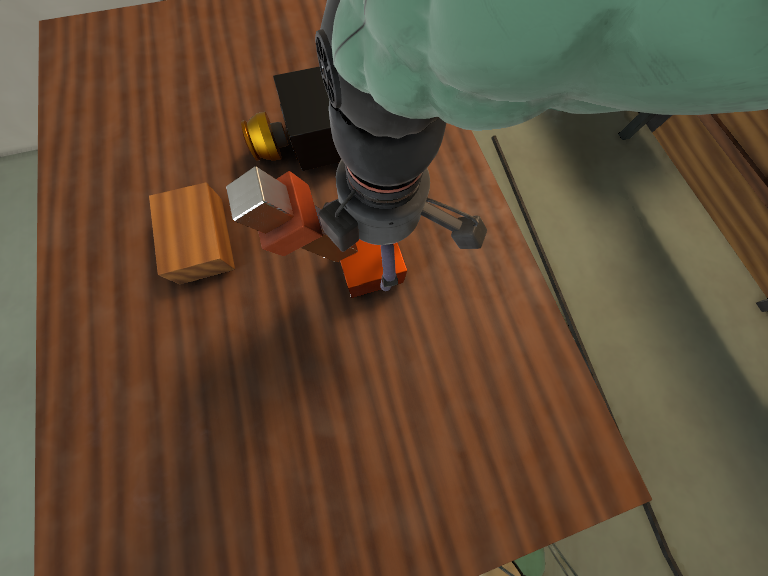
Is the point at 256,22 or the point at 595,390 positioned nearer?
the point at 595,390

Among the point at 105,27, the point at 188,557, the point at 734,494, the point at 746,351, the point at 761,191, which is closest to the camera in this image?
the point at 188,557

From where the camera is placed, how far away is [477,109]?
74 mm

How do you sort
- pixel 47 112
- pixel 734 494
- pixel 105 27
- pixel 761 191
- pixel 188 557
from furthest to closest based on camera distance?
pixel 734 494
pixel 761 191
pixel 105 27
pixel 47 112
pixel 188 557

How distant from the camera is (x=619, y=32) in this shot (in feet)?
0.12

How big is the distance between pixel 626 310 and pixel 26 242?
289.3 cm

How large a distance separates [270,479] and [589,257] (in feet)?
5.39

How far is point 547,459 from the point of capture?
410mm

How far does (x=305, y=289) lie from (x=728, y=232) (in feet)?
5.74

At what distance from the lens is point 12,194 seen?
1430mm

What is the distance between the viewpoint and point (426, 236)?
1.648ft

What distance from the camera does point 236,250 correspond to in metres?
0.48

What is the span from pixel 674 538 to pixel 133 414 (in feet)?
6.03

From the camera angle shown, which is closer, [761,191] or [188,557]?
[188,557]

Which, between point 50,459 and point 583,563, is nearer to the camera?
point 50,459

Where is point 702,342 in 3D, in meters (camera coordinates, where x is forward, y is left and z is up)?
(1.336, -1.494, -0.256)

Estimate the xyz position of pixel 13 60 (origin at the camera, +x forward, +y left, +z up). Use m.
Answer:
(1.167, 1.518, 0.932)

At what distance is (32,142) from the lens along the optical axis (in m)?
1.47

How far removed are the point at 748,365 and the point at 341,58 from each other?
212.7 centimetres

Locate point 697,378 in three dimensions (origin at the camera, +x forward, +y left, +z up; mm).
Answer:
(1289, -1419, -410)

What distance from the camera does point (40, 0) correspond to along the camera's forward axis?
104.3 cm

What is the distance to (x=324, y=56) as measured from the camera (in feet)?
0.45

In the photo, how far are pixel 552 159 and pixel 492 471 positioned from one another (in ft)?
5.70
